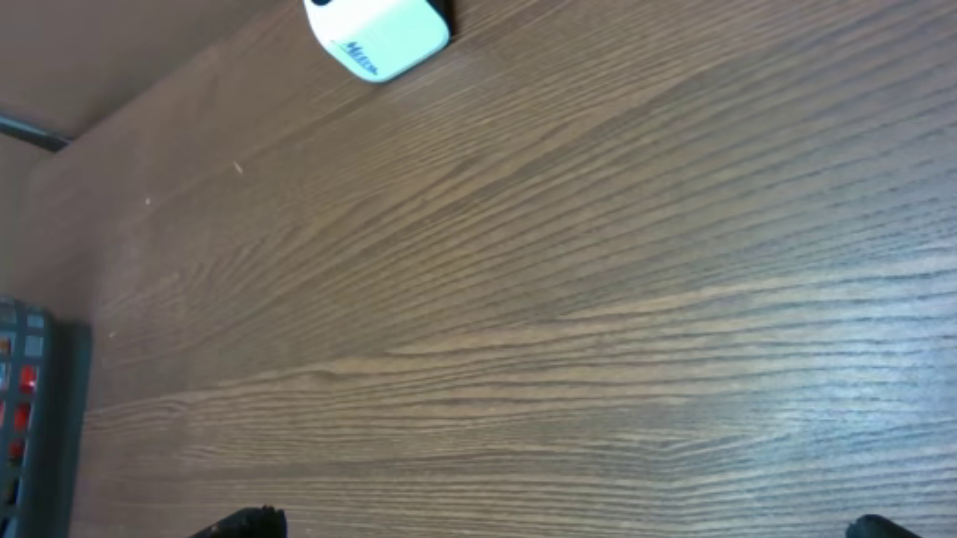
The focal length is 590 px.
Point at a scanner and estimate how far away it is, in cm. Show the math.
Location: (380, 30)
Edges: (318, 41), (451, 41)
Size in the image = 451 − 318 = 133 px
Real size ≈ 9.4 cm
Distance from the camera = focal length × real size / size in the image = 590 × 9.4 / 133 = 41.7 cm
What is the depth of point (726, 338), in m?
0.284
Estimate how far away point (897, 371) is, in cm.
24.5
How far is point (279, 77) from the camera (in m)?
0.542
